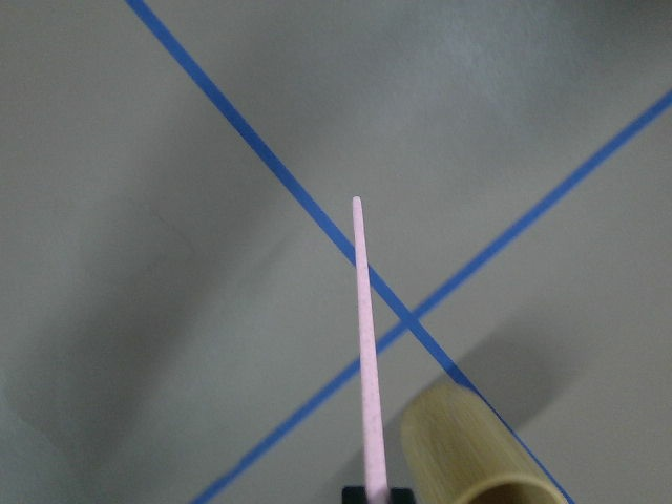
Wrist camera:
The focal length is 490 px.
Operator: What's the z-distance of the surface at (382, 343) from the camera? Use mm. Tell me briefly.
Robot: Around 406 mm.
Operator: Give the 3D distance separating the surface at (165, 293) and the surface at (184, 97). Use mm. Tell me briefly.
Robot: approx 152 mm
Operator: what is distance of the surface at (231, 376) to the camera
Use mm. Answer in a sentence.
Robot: I'd estimate 399 mm.
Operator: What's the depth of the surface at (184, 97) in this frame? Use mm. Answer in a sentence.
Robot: I'd estimate 364 mm.
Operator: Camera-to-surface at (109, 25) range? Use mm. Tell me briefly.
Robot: Depth: 352 mm.
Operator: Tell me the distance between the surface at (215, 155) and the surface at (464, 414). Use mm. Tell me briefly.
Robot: About 274 mm.
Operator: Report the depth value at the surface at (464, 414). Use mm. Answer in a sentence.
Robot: The camera is 370 mm from the surface at (464, 414).
